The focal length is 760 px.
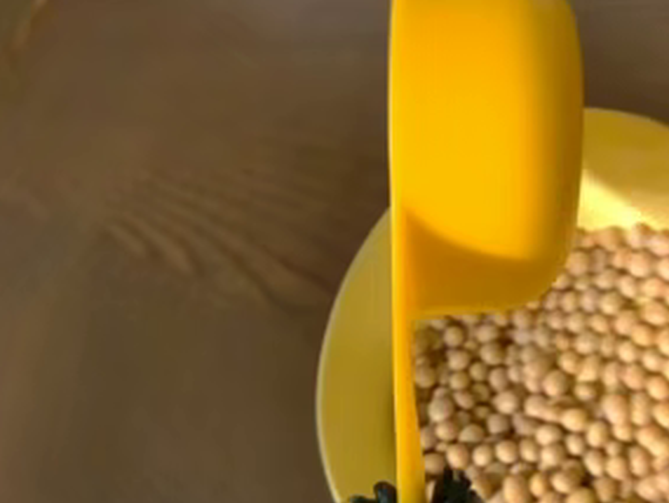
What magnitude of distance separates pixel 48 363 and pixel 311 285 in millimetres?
247

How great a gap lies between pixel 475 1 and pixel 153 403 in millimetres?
345

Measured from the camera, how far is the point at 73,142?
0.64m

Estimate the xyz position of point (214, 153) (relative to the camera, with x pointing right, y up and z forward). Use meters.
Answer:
(-0.071, 0.059, 0.474)

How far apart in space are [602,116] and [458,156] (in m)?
0.08

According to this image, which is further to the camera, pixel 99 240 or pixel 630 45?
pixel 99 240

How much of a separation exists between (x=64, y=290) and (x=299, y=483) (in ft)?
0.97

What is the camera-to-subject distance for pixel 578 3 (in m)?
0.31

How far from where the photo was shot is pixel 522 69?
0.367ft

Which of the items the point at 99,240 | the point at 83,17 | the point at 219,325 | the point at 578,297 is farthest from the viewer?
the point at 83,17

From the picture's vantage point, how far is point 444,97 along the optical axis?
111mm

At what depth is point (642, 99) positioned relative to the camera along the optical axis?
272 millimetres

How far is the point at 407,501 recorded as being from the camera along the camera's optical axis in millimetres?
82

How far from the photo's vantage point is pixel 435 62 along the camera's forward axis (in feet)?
0.37

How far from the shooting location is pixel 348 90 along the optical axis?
40.2cm

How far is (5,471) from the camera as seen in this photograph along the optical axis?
0.51m

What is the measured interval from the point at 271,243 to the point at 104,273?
0.549ft

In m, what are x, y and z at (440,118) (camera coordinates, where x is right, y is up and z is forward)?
(0.015, 0.019, 0.110)

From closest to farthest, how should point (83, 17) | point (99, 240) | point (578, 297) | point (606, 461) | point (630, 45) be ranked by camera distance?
point (606, 461) < point (578, 297) < point (630, 45) < point (99, 240) < point (83, 17)

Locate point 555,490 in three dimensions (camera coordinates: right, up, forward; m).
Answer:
(0.054, -0.058, 0.180)

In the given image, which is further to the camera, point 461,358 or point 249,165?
point 249,165

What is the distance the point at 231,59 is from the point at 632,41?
28.7 centimetres

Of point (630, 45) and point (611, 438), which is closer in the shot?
point (611, 438)
